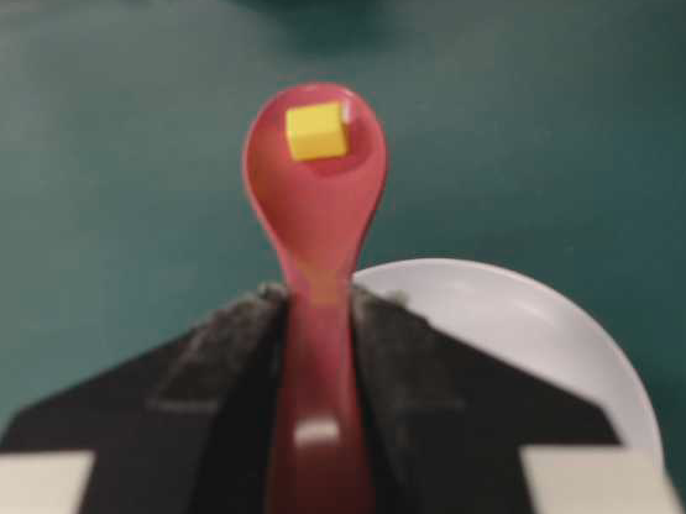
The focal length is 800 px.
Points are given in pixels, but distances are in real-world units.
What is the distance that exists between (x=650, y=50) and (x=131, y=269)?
31.6 centimetres

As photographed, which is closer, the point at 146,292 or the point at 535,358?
the point at 535,358

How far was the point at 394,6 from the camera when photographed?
0.520 meters

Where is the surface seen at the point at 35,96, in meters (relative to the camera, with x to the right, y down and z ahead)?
(-0.203, -0.105, 0.529)

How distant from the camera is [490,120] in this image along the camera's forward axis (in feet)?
1.483

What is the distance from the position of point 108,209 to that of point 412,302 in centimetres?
20.8

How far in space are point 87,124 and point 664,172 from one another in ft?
1.114

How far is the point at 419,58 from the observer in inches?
19.29

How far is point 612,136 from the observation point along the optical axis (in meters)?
0.431

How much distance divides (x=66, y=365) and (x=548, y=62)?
316 millimetres

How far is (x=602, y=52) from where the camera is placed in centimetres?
46.8

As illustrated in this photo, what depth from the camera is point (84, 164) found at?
1.590 feet

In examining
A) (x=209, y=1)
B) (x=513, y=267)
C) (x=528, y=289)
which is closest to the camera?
(x=528, y=289)

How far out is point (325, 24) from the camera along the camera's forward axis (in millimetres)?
522

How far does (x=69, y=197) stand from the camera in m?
0.471

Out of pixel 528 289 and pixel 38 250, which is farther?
pixel 38 250

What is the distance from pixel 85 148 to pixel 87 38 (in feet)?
0.349

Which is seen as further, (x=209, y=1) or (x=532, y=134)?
(x=209, y=1)

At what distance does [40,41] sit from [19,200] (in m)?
0.147

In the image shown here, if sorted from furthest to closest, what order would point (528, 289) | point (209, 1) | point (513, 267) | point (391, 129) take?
point (209, 1), point (391, 129), point (513, 267), point (528, 289)

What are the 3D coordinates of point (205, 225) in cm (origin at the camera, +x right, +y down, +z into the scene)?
(-7.5, -1.7, 44.1)

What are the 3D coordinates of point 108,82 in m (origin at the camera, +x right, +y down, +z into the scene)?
(-0.153, -0.114, 0.525)

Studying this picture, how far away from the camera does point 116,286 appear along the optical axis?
0.427 meters
